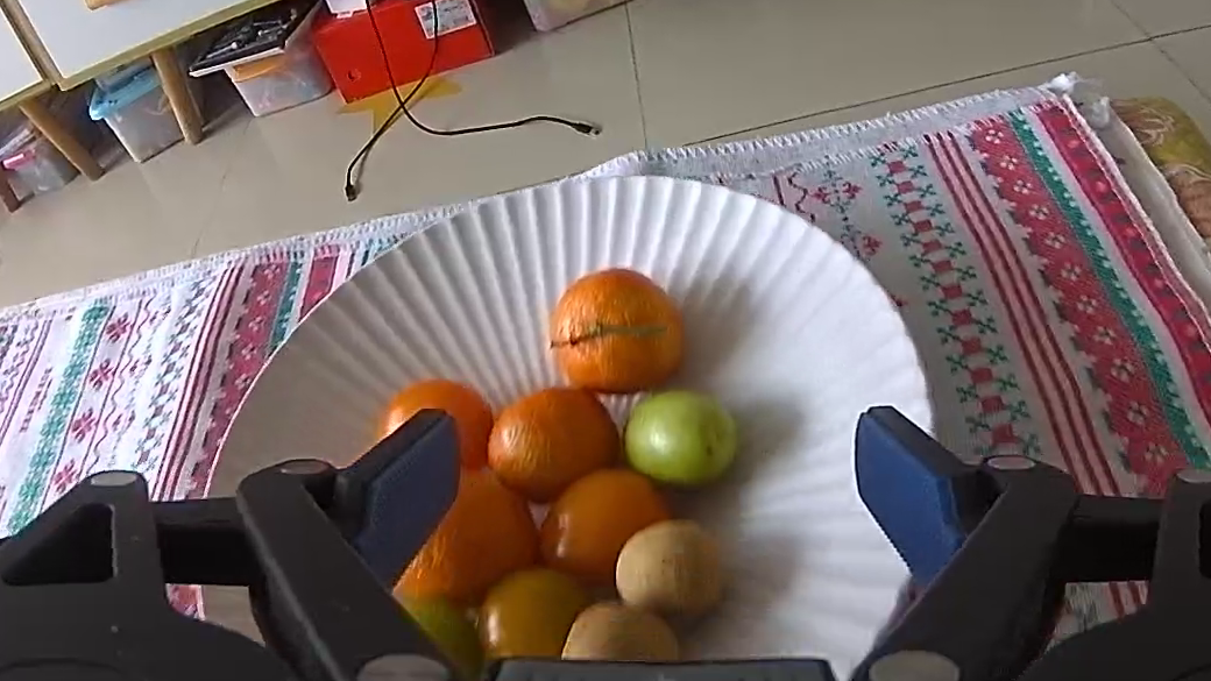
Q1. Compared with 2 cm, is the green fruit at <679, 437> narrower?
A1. No.

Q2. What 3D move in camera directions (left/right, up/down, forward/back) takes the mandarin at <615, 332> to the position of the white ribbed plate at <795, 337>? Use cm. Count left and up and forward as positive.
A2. [-5.1, -0.2, 0.2]

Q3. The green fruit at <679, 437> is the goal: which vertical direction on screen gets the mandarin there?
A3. down

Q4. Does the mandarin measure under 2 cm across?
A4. No.

